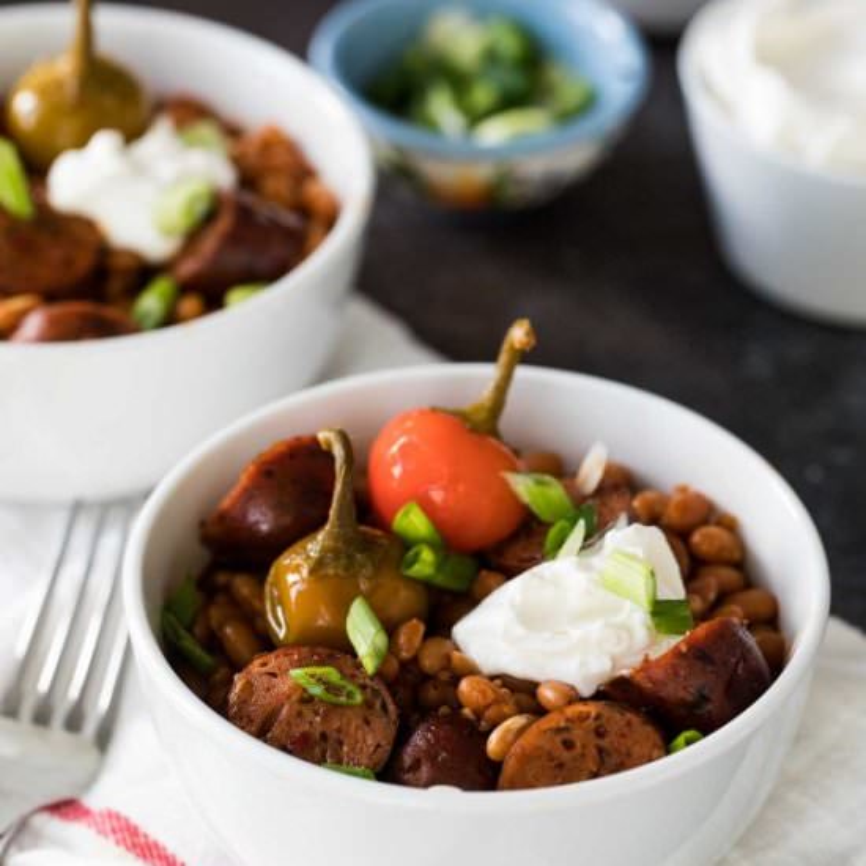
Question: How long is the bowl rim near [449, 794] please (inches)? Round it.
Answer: Approximately 5 inches.

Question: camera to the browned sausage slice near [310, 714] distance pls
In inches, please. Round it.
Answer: Approximately 18 inches.

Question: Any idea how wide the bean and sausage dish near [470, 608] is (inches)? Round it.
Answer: Approximately 5 inches.

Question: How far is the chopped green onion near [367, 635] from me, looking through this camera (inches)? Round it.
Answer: Approximately 19 inches.

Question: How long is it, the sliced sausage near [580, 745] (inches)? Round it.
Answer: Approximately 1 inch.

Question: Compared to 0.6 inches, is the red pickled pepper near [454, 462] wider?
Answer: Yes.

